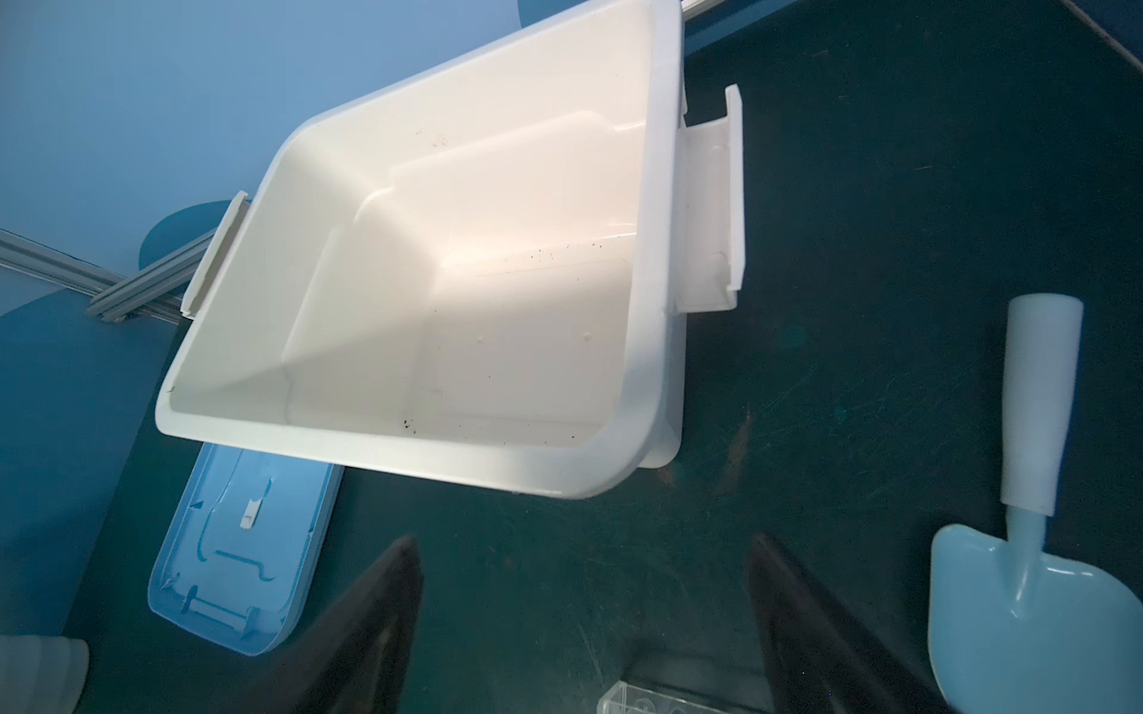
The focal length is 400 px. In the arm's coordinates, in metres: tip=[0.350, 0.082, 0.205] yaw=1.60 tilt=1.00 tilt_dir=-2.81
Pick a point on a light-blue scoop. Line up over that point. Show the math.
Light-blue scoop: pixel (1033, 620)
Spot straight below the gripper: (699, 546)
Error right in the image ≈ 0.147 m
Error up in the image ≈ -0.029 m
Image right, in the arm's axes = (cos(yaw), sin(yaw)) = (cos(1.60), sin(1.60)) = (-0.029, 1.000)
Image up, in the arm's axes = (-sin(yaw), cos(yaw)) = (-1.000, -0.029)
Move = error right · image right + error up · image up = 0.147 · (-0.029, 1.000) + (-0.029) · (-1.000, -0.029) = (0.025, 0.148) m
Goal = tip + move = (0.350, 0.082) + (0.025, 0.148) = (0.375, 0.230) m
Length of the move = √(0.025² + 0.148²) = 0.150 m
Lined up before moving (within 0.02 m)? 0.150 ≥ 0.02, so no
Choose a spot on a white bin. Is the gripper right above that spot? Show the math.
White bin: pixel (442, 298)
Spot straight below the gripper: (699, 546)
Error right in the image ≈ -0.234 m
Error up in the image ≈ 0.220 m
Image right, in the arm's axes = (cos(yaw), sin(yaw)) = (cos(1.60), sin(1.60)) = (-0.029, 1.000)
Image up, in the arm's axes = (-sin(yaw), cos(yaw)) = (-1.000, -0.029)
Move = error right · image right + error up · image up = -0.234 · (-0.029, 1.000) + 0.220 · (-1.000, -0.029) = (-0.213, -0.240) m
Goal = tip + move = (0.350, 0.082) + (-0.213, -0.240) = (0.137, -0.158) m
Length of the move = √((-0.213)² + (-0.240)²) = 0.321 m
Lined up (within 0.02 m)? 0.321 ≥ 0.02, so no
